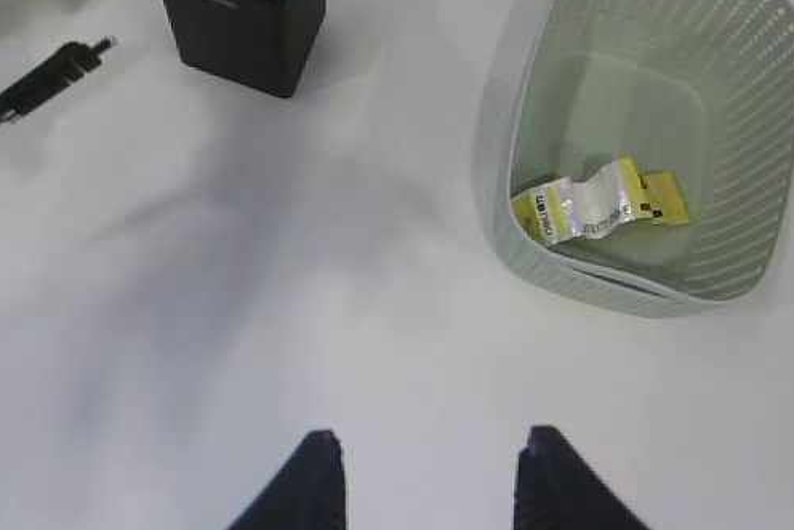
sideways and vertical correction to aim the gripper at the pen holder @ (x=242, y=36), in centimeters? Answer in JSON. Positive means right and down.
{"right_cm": -9.9, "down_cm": -1.7}
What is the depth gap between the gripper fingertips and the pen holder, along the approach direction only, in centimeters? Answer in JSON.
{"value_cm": 37.2}
